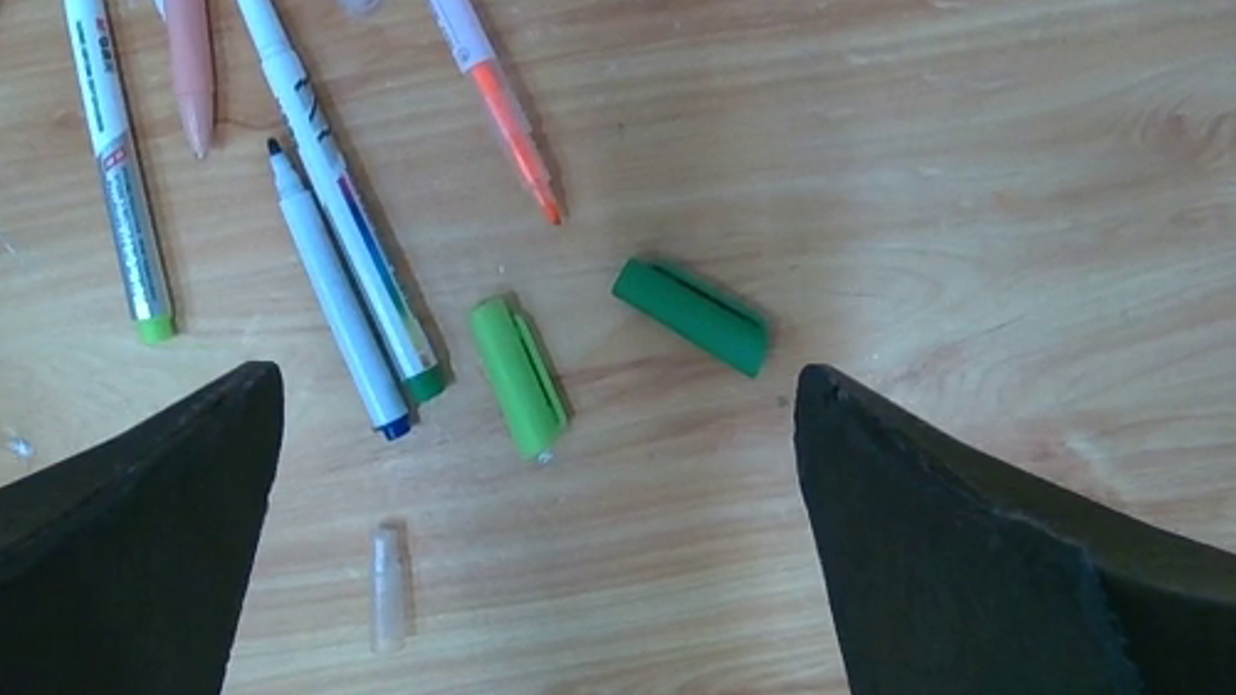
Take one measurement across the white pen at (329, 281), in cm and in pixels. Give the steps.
Physical span ~ 8.7 cm
Opposite edges: (268, 143), (399, 437)
Apparent span = sqrt((399 - 268)**2 + (437 - 143)**2) = 322 px
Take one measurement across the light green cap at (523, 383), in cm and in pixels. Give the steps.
Physical span ~ 4.1 cm
Opposite edges: (489, 303), (550, 447)
Apparent span = sqrt((550 - 489)**2 + (447 - 303)**2) = 156 px
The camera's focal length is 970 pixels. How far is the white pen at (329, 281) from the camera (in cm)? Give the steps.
Depth = focal length * physical span / apparent span = 970 * 8.7 / 322 = 26.2 cm
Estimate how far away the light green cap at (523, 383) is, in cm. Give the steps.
Depth = focal length * physical span / apparent span = 970 * 4.1 / 156 = 25.5 cm
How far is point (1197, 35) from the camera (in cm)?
22.4
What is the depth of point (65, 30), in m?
0.27
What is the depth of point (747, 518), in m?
0.25
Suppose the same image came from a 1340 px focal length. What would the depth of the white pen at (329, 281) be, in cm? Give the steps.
Depth = focal length * physical span / apparent span = 1340 * 8.7 / 322 = 36.2 cm
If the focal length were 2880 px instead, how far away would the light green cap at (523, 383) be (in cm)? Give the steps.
Depth = focal length * physical span / apparent span = 2880 * 4.1 / 156 = 75.7 cm
